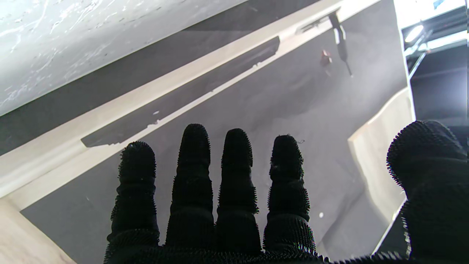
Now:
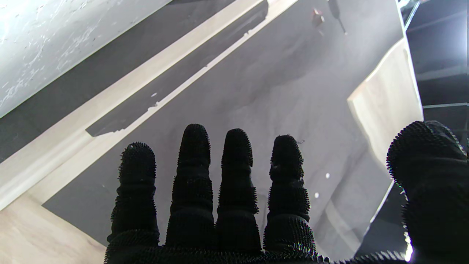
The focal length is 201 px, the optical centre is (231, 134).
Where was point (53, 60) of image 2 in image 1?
[62, 70]
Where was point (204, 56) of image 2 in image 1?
[211, 81]
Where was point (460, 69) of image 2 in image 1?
[461, 121]
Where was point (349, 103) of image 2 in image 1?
[349, 144]
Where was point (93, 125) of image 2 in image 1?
[90, 135]
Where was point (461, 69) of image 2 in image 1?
[462, 121]
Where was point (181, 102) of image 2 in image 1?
[182, 123]
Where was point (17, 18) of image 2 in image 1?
[31, 31]
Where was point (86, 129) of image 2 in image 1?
[82, 139]
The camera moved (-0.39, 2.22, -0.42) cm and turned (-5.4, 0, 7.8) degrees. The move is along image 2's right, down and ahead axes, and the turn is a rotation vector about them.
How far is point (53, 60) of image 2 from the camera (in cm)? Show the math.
Match in image 1: (62, 70)
Lens distortion: small
With the camera's turn undone = (62, 70) rotated by (5.4, 0, -7.8) degrees = (48, 73)
Shift in y = 73 - 60 = 13 px
Pixels from centre = 73 - 134 = -61 px
Depth = (focal length * move down - pixels from centre * move ahead) / shift = (201 * 2.22 - (-61) * (-0.42)) / 13 = (446.22 - 25.62) / 13 = 420.6 / 13 = 32.4 cm
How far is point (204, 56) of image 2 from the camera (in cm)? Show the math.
Match in image 1: (211, 81)
Lens distortion: small
With the camera's turn undone = (211, 81) rotated by (5.4, 0, -7.8) degrees = (202, 64)
Shift in y = 64 - 56 = 8 px, too small to triangulate
Depth: about 51.6 cm
